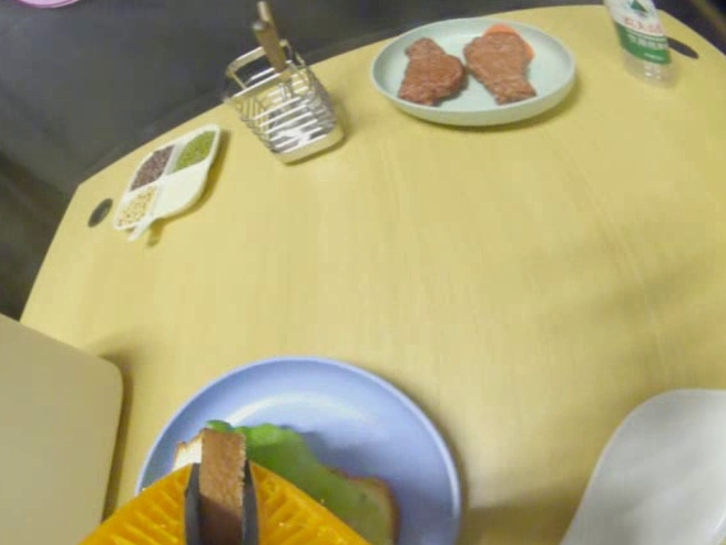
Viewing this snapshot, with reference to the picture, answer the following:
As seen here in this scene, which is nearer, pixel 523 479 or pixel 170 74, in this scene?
pixel 523 479

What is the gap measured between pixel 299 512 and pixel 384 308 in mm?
189

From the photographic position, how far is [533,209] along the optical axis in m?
0.279

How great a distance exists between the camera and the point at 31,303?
1.595ft

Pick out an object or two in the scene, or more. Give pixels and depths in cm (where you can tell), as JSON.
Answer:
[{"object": "oval white tray", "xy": [656, 499]}, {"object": "cream rectangular toaster", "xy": [12, 447], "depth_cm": 17.7}, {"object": "round pale blue plate", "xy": [350, 415], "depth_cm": 22.8}]

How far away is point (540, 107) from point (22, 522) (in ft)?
1.721

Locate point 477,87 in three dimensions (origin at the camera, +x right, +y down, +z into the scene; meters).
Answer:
(0.124, -0.199, 0.357)

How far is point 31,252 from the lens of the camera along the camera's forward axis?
635 mm

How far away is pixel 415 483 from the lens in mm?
191

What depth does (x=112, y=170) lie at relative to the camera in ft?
2.041

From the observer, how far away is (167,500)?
9.6 centimetres

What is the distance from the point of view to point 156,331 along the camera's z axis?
343mm

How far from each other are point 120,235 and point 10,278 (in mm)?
361

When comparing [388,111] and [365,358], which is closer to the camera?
[365,358]

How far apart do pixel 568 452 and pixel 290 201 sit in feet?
1.045

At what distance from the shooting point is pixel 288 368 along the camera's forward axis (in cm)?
25.0

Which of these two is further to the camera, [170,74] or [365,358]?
[170,74]

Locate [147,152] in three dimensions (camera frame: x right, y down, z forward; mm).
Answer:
(-328, -232, 583)
